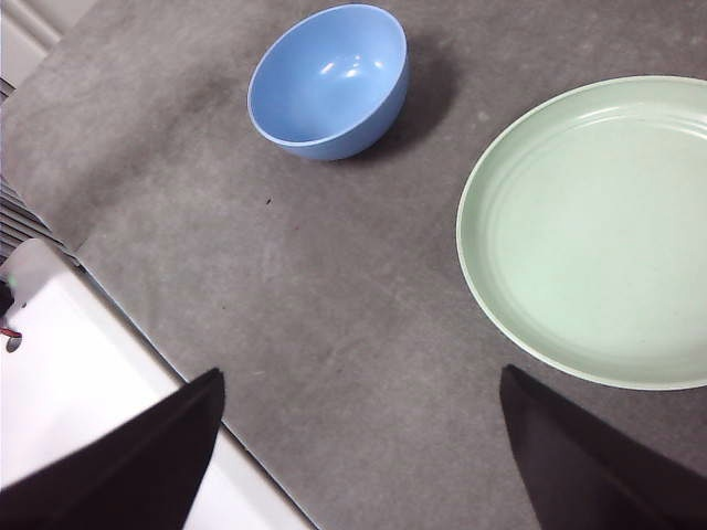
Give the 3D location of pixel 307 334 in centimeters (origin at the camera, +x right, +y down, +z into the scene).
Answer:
(-4.0, 5.2, 36.3)

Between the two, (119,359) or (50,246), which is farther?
(50,246)

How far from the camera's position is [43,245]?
51.8 centimetres

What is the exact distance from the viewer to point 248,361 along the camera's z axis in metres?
0.372

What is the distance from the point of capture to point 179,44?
1.881 feet

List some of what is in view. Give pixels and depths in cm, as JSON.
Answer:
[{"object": "blue bowl", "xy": [329, 80], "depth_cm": 45.6}, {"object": "green plate", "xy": [595, 230], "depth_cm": 31.6}]

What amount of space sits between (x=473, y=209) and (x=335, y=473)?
194mm

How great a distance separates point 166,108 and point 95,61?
0.584 ft

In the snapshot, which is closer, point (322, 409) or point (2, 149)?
point (322, 409)

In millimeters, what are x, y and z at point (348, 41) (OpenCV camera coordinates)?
(-12, -195, 439)

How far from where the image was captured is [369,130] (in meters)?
0.372

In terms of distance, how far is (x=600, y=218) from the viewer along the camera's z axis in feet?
1.045

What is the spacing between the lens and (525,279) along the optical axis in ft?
1.049

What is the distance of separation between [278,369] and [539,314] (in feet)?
0.601

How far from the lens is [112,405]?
0.402 m

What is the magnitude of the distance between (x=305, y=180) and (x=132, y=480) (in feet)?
1.177

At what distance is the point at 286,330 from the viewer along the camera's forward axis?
371mm

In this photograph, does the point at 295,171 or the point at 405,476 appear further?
the point at 295,171
